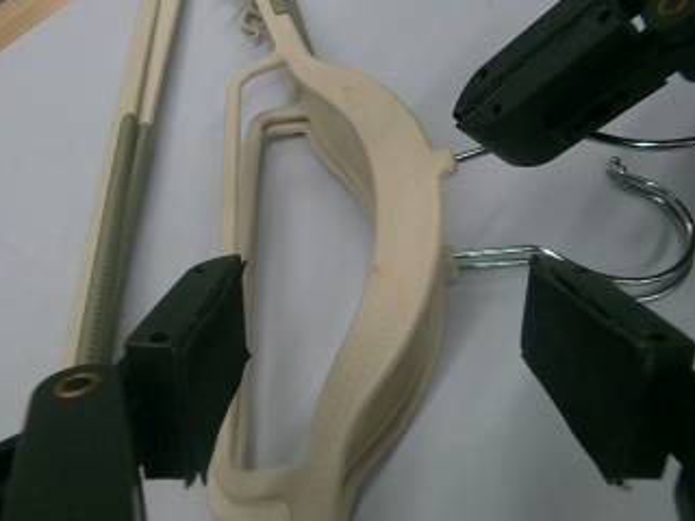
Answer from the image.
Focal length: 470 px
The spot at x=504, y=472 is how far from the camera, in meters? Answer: It's about 0.130 meters away.
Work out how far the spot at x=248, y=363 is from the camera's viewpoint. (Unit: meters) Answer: It's about 0.154 meters away.
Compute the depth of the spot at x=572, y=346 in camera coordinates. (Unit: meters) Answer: Somewhere near 0.084 meters.
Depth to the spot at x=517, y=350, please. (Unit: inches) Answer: 5.7 inches.
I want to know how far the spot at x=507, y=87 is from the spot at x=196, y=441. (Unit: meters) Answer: It's about 0.101 meters.
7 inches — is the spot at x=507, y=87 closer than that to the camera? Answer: Yes
